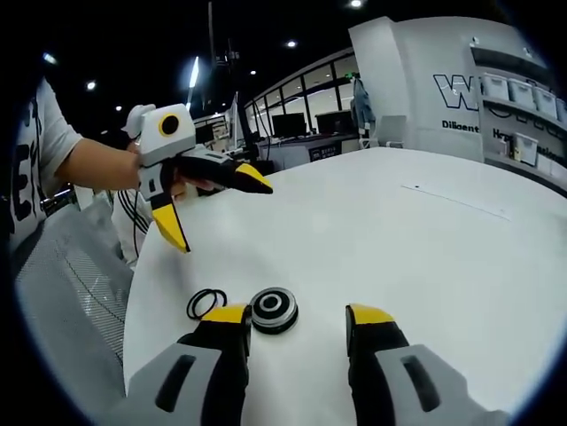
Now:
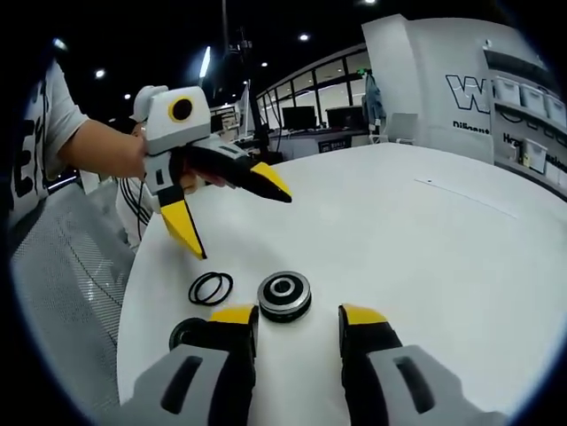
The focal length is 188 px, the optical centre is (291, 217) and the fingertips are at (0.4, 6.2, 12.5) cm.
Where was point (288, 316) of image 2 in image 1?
[277, 329]
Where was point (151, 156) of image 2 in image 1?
[145, 168]
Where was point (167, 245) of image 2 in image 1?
[164, 259]
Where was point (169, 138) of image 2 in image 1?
[160, 151]
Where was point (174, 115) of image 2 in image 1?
[163, 130]
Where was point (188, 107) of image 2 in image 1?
[175, 123]
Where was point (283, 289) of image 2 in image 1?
[272, 305]
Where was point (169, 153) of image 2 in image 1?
[161, 164]
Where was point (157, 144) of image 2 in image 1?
[150, 156]
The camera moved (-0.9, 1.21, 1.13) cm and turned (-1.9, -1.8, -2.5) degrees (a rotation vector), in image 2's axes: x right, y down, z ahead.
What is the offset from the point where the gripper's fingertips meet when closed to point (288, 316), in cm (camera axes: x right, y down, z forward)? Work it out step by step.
In image 1: (277, 329)
Lens distortion: too large to triangulate
Depth by eye ≈ 12.7 cm
Right of the camera ≈ -0.2 cm
Down from the camera ≈ 7.4 cm
From the fingertips = (right, down, depth) − fingertips = (-0.2, 7.4, 12.7) − (0.4, 6.2, 12.5) = (-0.6, 1.2, 0.2) cm
If I closed now, would that point be between the fingertips? maybe
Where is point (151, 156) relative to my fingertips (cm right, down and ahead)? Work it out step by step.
In image 1: (145, 168)
Lens distortion: too large to triangulate
Depth by eye ≈ 14.9 cm
Right of the camera ≈ -14.6 cm
Down from the camera ≈ -6.4 cm
From the fingertips = (right, down, depth) − fingertips = (-14.6, -6.4, 14.9) − (0.4, 6.2, 12.5) = (-15.0, -12.6, 2.4) cm
If I closed now, would that point be between the fingertips? no
